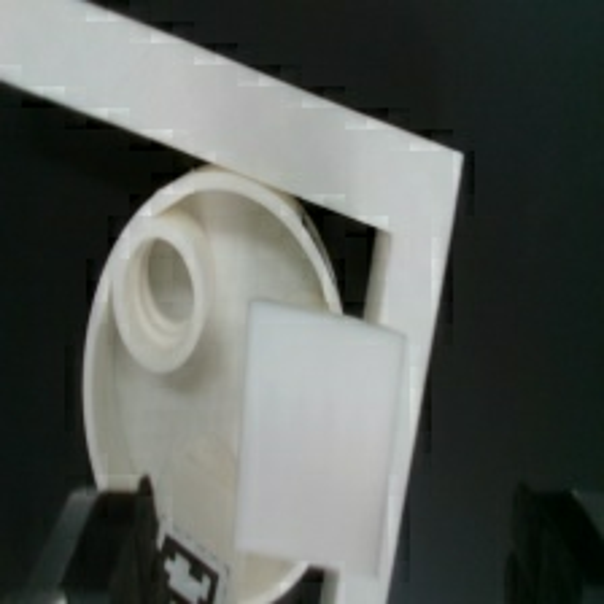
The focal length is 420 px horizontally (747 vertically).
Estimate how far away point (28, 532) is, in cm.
19.7
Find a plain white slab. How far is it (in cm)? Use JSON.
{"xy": [322, 395], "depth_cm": 9.4}
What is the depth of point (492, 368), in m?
0.190
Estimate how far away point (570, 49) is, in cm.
17.2
